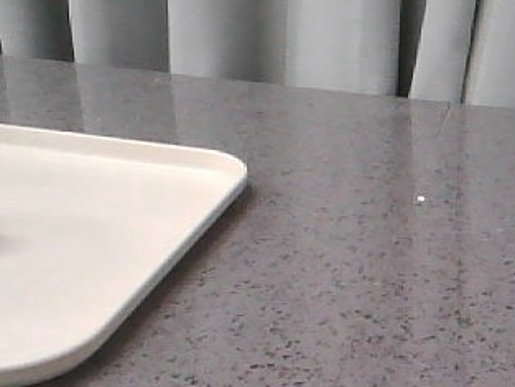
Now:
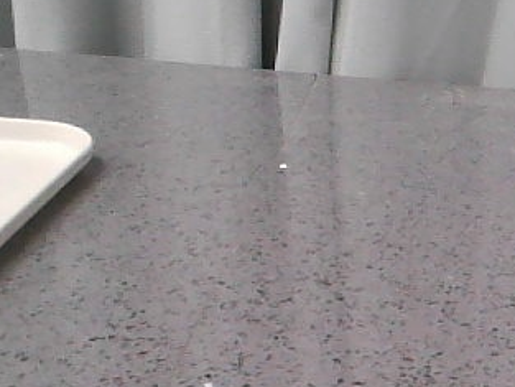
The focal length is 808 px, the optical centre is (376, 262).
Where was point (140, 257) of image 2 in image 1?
[292, 287]
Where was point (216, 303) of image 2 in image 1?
[363, 337]
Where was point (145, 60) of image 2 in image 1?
[288, 86]
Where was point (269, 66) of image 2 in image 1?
[404, 93]
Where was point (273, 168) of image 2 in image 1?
[412, 200]
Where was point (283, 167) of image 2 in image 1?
[421, 199]
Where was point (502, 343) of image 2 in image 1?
out of view
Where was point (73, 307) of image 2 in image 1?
[233, 333]
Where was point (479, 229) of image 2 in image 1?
out of view
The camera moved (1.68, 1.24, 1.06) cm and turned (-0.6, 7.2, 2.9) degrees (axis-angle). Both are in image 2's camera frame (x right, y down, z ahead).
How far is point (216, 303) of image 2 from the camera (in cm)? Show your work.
In image 1: (363, 337)
Lens distortion: small
Corrected for the turn = (363, 337) rotated by (0.6, -7.2, -2.9) degrees = (264, 332)
Parallax in x = 264 − 216 = 48 px
Pixels from centre = 264 − 376 = -112 px
Depth = (focal length × move right − pixels from centre × move ahead) ÷ parallax = (808 × 1.68 − (-112) × 1.06) ÷ 48 = (1357.44 − (-118.72)) ÷ 48 = 1476.16 ÷ 48 = 30.8 cm
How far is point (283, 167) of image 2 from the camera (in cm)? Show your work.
In image 1: (421, 199)
Lens distortion: small
Corrected for the turn = (421, 199) rotated by (0.6, -7.2, -2.9) degrees = (316, 191)
Parallax in x = 316 − 283 = 33 px
Pixels from centre = 316 − 376 = -60 px
Depth = (focal length × move right − pixels from centre × move ahead) ÷ parallax = (808 × 1.68 − (-60) × 1.06) ÷ 33 = (1357.44 − (-63.6)) ÷ 33 = 1421.04 ÷ 33 = 43.1 cm
